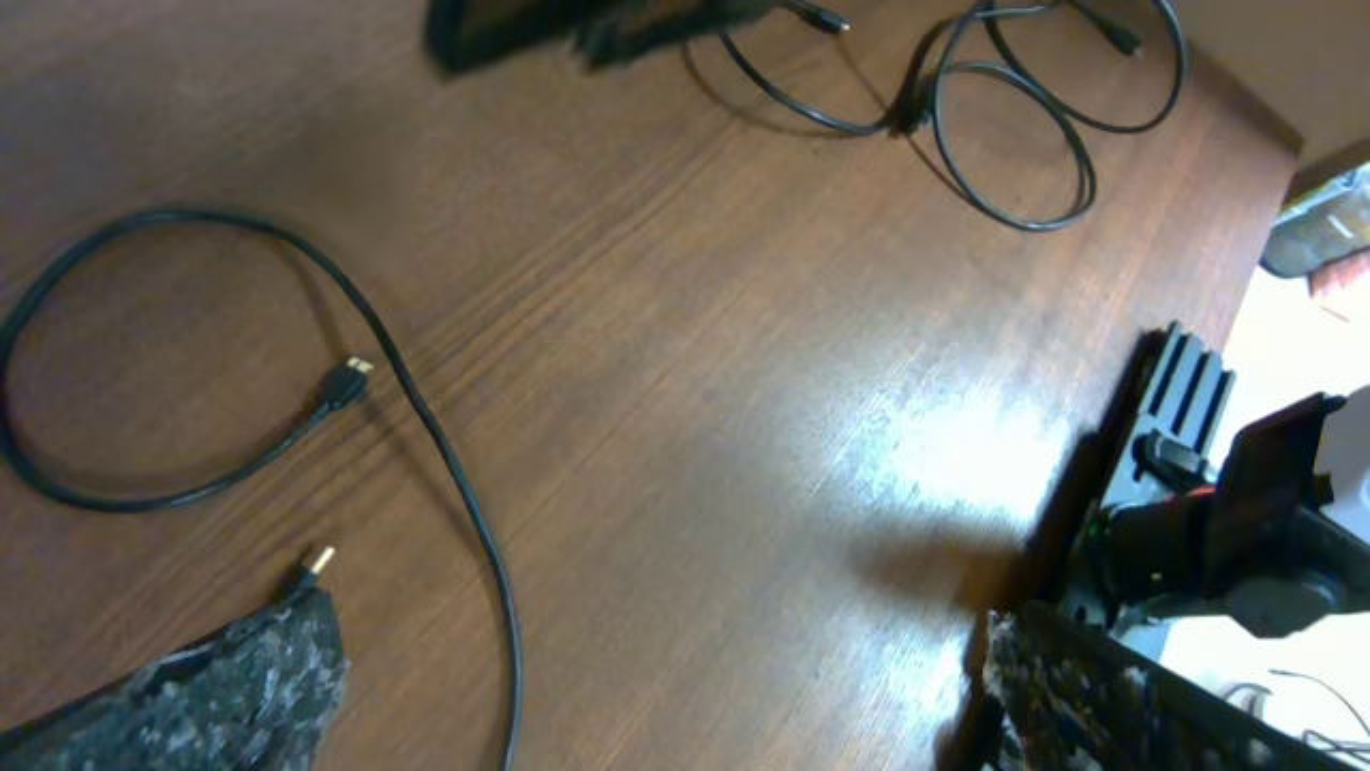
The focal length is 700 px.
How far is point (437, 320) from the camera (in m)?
0.36
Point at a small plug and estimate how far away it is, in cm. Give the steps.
Pixel: (345, 382)
Endpoints: (332, 409), (358, 357)
Span in the image = sqrt((358 - 332)**2 + (409 - 357)**2) = 58 px
Real span ~ 2.8 cm
Depth = focal length * real span / span in the image = 700 * 2.8 / 58 = 33.8 cm
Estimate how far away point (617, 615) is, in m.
0.34
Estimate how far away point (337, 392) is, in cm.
33.5
